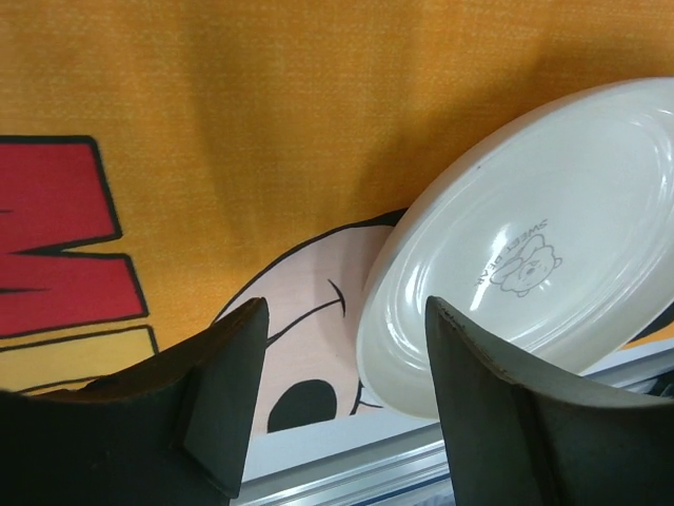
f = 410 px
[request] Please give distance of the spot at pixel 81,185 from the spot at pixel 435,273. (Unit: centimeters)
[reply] 14.4
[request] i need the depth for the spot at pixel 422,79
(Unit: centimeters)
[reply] 13.6
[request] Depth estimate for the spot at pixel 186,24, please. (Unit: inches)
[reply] 4.3
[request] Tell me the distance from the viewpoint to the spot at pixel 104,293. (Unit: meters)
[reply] 0.150
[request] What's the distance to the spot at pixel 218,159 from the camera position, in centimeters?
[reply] 13.2
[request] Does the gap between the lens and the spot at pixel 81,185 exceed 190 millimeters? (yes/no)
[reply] no
